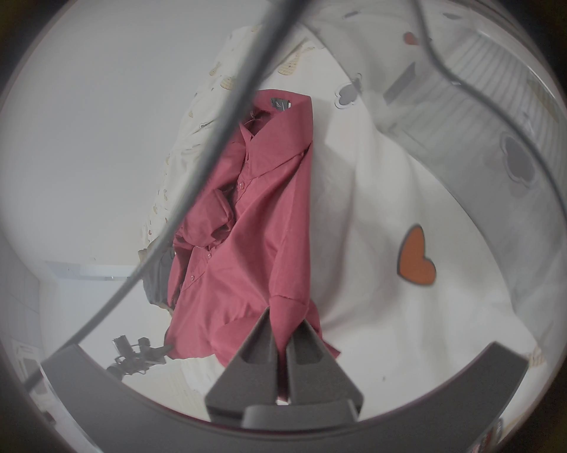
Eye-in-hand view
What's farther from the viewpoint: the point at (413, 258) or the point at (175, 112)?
the point at (175, 112)
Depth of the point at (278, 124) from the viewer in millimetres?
approximately 145 mm
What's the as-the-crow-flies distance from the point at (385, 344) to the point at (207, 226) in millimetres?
approximately 258 mm
